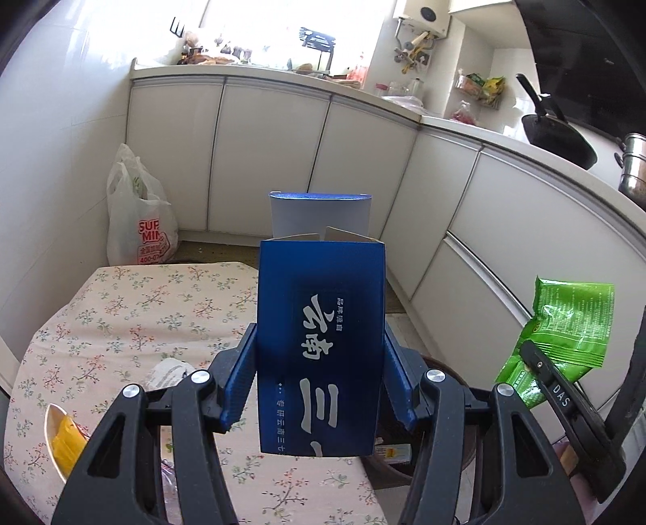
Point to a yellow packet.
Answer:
(65, 440)

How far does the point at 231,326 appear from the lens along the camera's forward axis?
0.432 m

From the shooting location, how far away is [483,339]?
0.564 meters

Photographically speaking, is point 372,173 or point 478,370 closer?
point 478,370

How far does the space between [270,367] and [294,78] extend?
0.940 m

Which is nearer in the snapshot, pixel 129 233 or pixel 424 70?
pixel 129 233

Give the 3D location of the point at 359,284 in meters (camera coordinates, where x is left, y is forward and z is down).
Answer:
(-0.017, 0.103, 0.007)

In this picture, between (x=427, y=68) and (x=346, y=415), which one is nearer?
(x=346, y=415)

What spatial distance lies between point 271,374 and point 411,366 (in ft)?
0.192

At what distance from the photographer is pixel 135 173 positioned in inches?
26.08

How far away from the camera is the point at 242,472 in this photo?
22.7 centimetres

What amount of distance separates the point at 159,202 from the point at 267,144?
1.487 feet

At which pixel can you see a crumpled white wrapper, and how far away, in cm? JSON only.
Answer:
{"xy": [170, 372], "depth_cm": 28.5}

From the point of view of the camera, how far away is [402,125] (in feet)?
2.888

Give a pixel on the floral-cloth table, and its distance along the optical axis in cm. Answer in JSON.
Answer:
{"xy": [133, 315], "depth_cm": 37.3}

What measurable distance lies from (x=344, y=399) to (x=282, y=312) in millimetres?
47

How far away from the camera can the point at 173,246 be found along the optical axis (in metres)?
0.896

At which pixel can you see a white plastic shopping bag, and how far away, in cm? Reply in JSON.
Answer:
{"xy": [137, 218], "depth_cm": 69.1}

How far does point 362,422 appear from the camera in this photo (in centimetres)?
9.6

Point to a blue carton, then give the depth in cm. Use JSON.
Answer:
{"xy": [321, 343], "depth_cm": 10.2}

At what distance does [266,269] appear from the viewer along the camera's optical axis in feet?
0.346

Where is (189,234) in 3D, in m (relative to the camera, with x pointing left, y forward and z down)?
(0.579, 1.002, -0.146)
